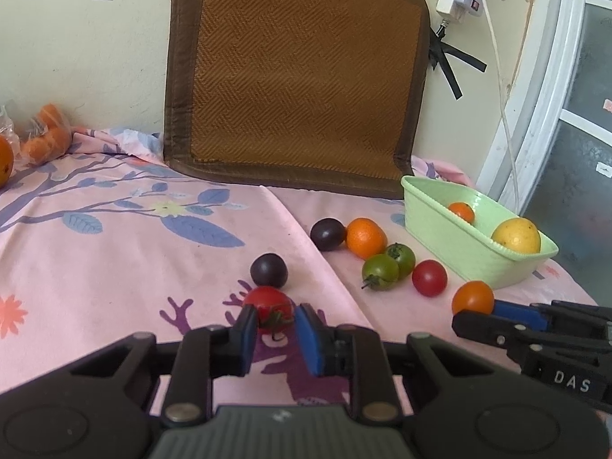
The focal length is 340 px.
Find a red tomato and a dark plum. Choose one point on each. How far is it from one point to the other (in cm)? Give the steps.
Red tomato: at (268, 307), depth ≈ 15.5 cm
Dark plum: at (268, 270), depth ≈ 20.7 cm
Gap in the image plane ≈ 1.3 cm
Depth gap = 20.7 - 15.5 = 5.2 cm
Straight-line distance = √(gap in the image plane² + depth gap²) = √(1.3² + 5.2²) = 5.4 cm
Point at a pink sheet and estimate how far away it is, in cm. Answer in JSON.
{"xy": [93, 266], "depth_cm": 19.2}
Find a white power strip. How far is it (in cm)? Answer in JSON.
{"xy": [446, 4], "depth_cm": 38.7}
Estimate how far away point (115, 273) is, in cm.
19.3
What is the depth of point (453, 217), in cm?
28.0
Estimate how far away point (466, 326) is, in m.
0.179
